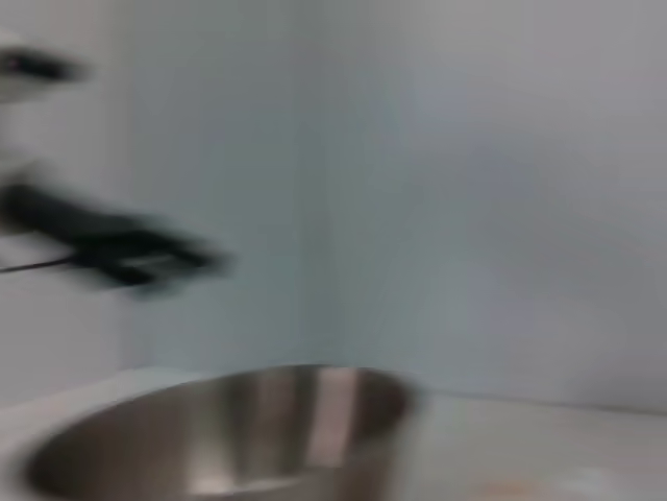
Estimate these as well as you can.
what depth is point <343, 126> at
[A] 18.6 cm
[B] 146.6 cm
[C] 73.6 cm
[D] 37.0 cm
[C]
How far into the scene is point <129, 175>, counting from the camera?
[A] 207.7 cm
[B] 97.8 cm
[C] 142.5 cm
[B]
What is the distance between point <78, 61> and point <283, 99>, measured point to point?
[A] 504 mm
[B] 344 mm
[B]
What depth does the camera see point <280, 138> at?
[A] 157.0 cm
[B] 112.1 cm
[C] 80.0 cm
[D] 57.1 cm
[C]
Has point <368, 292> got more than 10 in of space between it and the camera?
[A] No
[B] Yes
[B]
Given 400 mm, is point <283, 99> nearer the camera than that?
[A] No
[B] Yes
[A]
